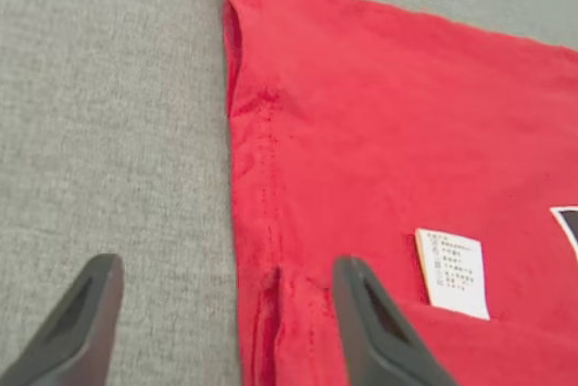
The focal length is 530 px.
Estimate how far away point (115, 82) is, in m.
0.194
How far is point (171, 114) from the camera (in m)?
0.193
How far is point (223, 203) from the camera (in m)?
0.181
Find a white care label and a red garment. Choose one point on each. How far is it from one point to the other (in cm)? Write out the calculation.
White care label: pixel (451, 252), depth: about 19.0 cm
Red garment: pixel (422, 122), depth: about 22.6 cm
Gap in the image plane: about 5.5 cm
Depth gap = 22.6 - 19.0 = 3.6 cm
Total distance = sqrt(gap in the image plane^2 + depth gap^2) = sqrt(5.5^2 + 3.6^2) = 6.6 cm
